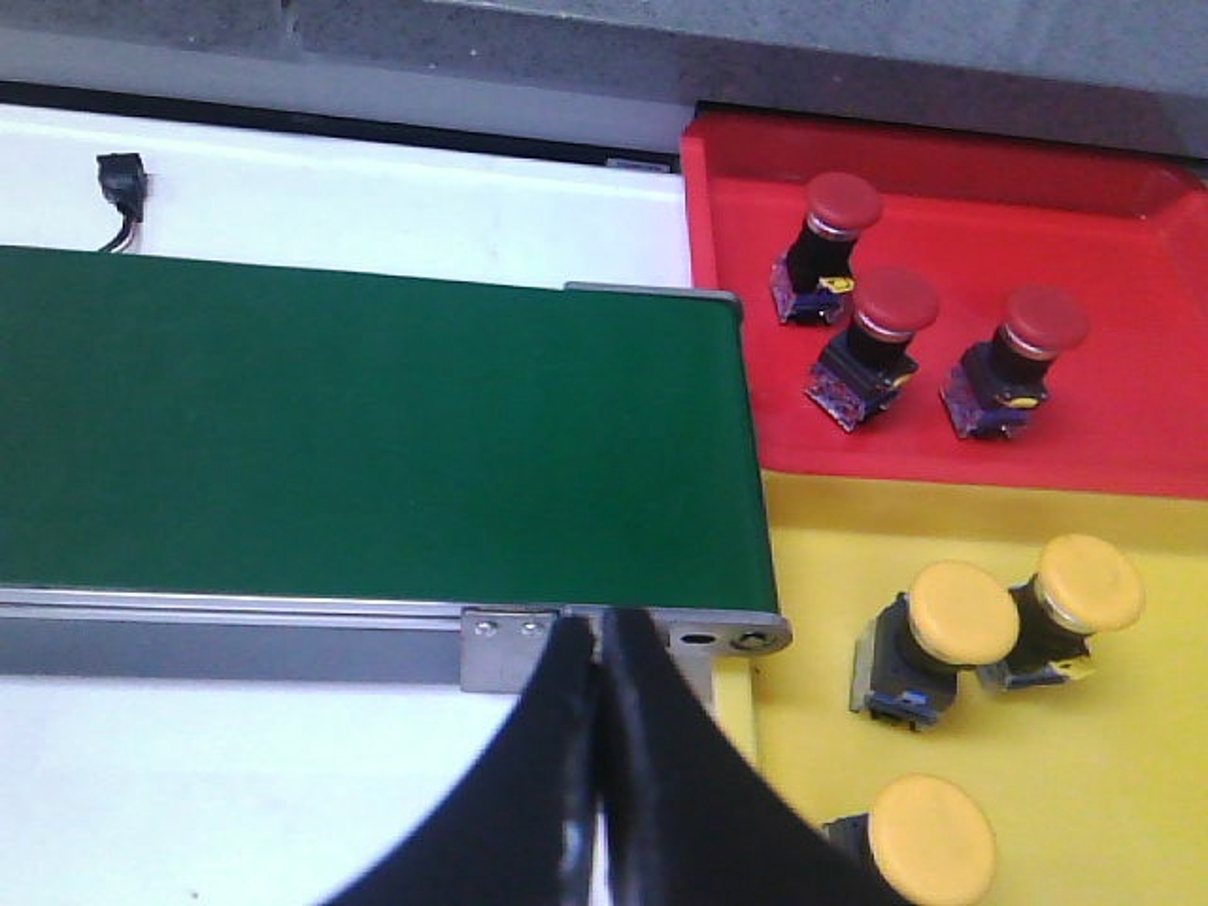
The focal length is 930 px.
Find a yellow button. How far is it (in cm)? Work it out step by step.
Location: (929, 831)
Edge pixels: (869, 839), (993, 839)
Size in the image = 993 − 869 = 124 px
Physical size ≈ 3.7 cm
Depth = focal length × physical size / size in the image = 930 × 3.7 / 124 = 27.8 cm
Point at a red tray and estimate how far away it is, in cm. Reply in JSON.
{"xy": [991, 216], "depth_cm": 56.8}
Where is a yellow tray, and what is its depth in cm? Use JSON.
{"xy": [1084, 772], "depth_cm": 36.6}
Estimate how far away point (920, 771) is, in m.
0.360
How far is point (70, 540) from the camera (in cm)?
30.3
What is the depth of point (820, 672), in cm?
37.9
